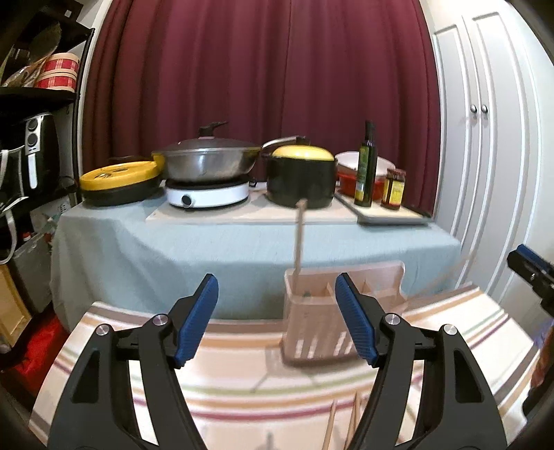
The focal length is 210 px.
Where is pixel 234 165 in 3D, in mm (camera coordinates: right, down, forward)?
(-110, -149, 526)

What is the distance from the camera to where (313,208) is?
621mm

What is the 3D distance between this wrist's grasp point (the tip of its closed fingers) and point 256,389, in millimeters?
229

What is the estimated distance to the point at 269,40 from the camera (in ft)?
2.36

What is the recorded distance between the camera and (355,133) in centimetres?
90.9

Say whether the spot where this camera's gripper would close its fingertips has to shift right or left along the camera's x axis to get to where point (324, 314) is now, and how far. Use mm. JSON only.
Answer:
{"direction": "right", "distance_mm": 56}

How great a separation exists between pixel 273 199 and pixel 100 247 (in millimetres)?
526

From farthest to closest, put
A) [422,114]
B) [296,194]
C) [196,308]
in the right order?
[422,114] → [296,194] → [196,308]

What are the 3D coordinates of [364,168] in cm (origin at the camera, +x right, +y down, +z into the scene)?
(25.7, -16.5, 58.3)

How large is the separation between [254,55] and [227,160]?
662mm

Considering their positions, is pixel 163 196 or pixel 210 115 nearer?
pixel 163 196

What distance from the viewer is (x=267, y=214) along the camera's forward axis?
57.2 centimetres

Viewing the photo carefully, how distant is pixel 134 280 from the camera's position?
0.45 m

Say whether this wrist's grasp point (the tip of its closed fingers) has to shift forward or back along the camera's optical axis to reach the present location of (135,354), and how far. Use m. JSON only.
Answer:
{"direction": "back", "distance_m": 0.069}

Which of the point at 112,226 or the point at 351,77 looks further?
the point at 351,77

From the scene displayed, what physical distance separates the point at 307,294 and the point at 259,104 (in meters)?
0.87

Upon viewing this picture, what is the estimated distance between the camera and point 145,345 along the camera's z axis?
0.06 metres

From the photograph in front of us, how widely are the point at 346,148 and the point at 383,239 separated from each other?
57.5 centimetres

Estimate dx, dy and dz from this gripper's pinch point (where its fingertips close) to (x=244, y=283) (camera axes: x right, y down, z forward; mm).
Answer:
(-74, 102, 340)

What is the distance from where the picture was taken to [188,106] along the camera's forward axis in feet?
2.63

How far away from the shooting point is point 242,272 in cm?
46.4

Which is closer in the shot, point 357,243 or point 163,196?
point 357,243

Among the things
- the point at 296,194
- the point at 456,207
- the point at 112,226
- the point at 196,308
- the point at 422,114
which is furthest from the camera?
the point at 456,207

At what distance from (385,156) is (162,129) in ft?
3.50

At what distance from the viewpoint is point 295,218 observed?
565 mm

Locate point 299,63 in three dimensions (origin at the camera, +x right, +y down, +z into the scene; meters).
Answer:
(0.098, -0.703, 0.742)

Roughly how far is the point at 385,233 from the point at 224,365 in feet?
1.65
